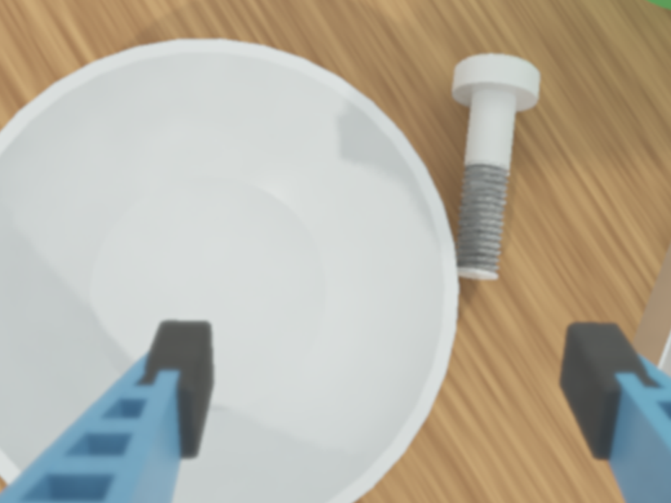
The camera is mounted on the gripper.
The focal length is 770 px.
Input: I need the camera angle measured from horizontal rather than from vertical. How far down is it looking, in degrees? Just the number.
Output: 79
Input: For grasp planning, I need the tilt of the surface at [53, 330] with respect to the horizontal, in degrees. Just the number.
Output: 41
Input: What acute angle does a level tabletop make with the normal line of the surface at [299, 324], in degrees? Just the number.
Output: 90
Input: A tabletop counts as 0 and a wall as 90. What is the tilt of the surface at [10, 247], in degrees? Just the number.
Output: 55
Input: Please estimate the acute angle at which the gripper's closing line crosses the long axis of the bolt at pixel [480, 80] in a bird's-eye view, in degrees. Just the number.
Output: 82
